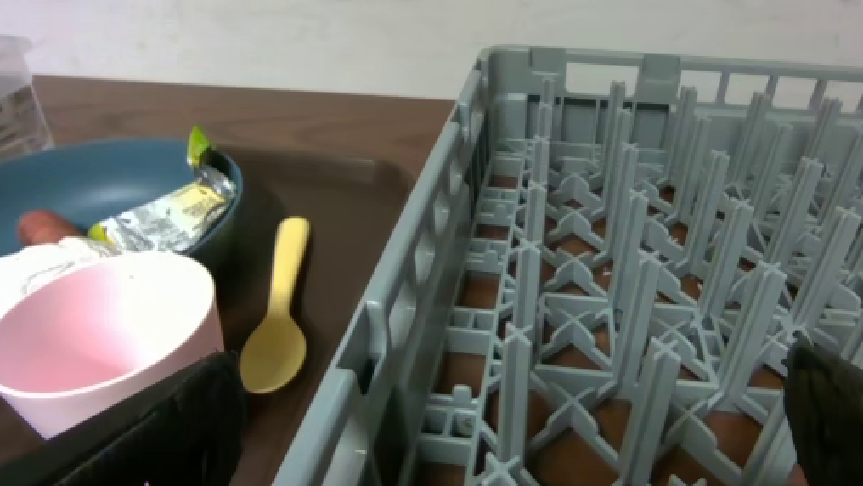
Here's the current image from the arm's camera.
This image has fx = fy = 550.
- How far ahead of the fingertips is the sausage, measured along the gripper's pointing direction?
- 23.1 cm along the approach axis.
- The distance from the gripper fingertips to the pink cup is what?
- That's about 22.7 cm.
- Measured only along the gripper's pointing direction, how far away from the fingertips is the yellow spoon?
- It's 16.1 cm.
